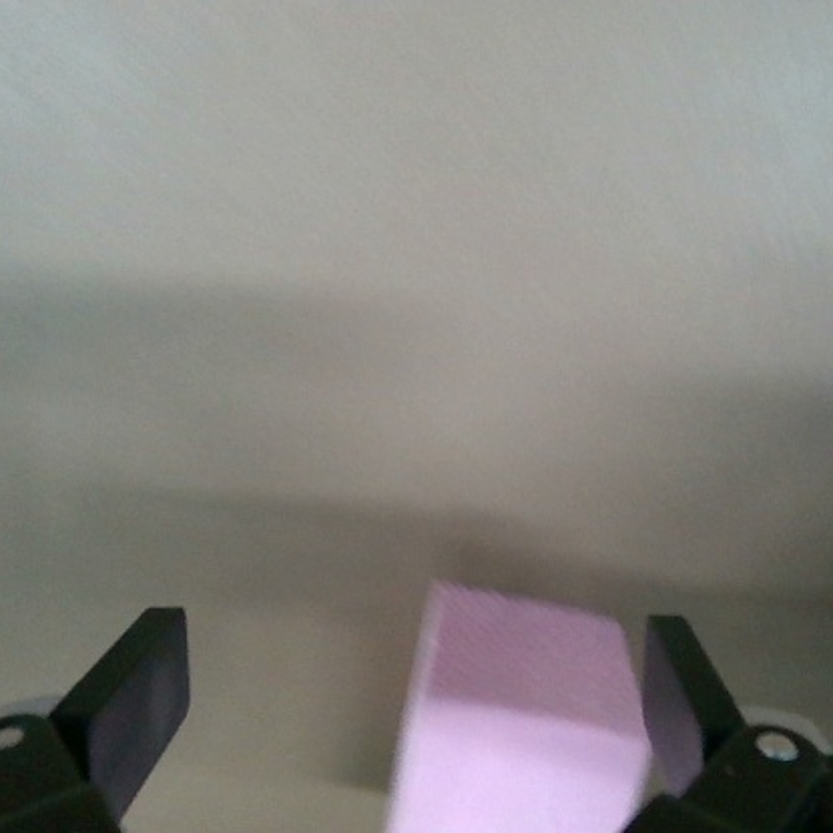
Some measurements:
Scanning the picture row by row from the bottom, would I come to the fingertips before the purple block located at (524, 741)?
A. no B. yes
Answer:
A
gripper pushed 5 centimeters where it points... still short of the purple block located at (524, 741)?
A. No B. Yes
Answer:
A
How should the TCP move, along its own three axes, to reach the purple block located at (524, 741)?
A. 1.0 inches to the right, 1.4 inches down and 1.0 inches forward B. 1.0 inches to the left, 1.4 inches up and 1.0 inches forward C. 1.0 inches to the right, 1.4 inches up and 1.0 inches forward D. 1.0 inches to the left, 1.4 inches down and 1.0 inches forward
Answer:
A
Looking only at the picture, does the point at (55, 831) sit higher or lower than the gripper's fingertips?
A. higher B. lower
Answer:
B
